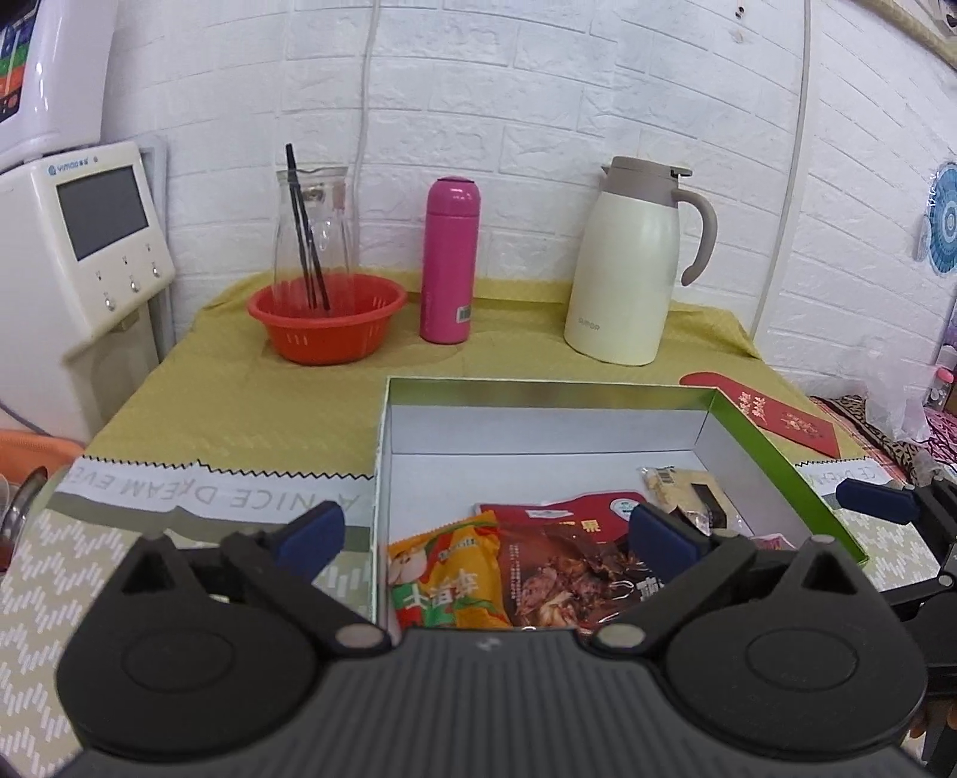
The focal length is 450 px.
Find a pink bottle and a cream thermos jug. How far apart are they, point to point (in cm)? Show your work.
Pink bottle: at (453, 198), depth ~ 46.2 cm
Cream thermos jug: at (626, 271), depth ~ 50.3 cm
Offset in the image plane ~ 21.5 cm
Depth offset = 50.3 - 46.2 = 4.1 cm
Distance = sqrt(offset in the image plane**2 + depth offset**2) = sqrt(21.5**2 + 4.1**2) = 21.9 cm
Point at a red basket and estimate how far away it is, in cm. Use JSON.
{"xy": [340, 339], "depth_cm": 43.3}
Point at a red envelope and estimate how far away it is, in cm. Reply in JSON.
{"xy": [776, 417], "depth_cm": 47.1}
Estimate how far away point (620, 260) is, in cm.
50.0
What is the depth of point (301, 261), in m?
0.43
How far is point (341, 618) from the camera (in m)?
0.06
